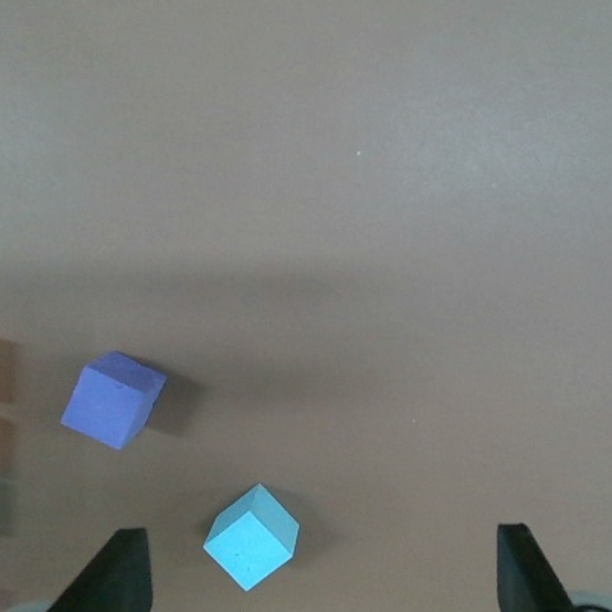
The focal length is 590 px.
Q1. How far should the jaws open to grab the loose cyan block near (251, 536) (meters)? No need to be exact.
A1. Around 0.08 m, I'd say.

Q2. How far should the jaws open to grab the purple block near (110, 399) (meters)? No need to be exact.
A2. Around 0.07 m, I'd say.

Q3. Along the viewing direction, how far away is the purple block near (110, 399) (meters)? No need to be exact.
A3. It's 0.52 m away.

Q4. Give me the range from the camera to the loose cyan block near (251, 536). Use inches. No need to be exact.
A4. Estimated at 21 in.

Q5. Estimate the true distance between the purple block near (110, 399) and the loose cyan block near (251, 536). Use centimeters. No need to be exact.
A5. About 18 cm, straight-line.

